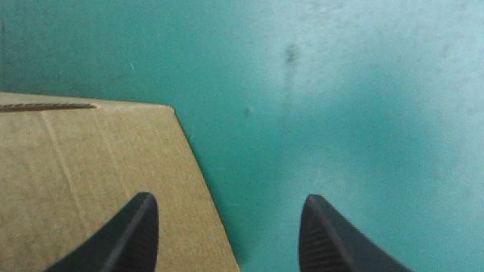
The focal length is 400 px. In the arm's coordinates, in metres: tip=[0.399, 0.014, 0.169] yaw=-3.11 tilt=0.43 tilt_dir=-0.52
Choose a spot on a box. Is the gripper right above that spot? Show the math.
Box: pixel (55, 163)
Going straight down, the gripper lands at: (291, 157)
Offset right in the image ~ -0.063 m
Offset up in the image ~ 0.012 m
Image right, in the arm's axes = (cos(yaw), sin(yaw)) = (cos(-3.11), sin(-3.11)) = (-1.000, -0.032)
Image up, in the arm's axes = (-sin(yaw), cos(yaw)) = (0.032, -1.000)
Move = offset right * image right + offset up * image up = -0.063 * (-1.000, -0.032) + 0.012 * (0.032, -1.000) = (0.063, -0.010) m
Goal = tip + move = (0.399, 0.014) + (0.063, -0.010) = (0.462, 0.004) m
Distance to move = sqrt(0.063**2 + (-0.010)**2) = 0.064 m
Lined up (within 0.02 m)? 0.064 >= 0.02, so no
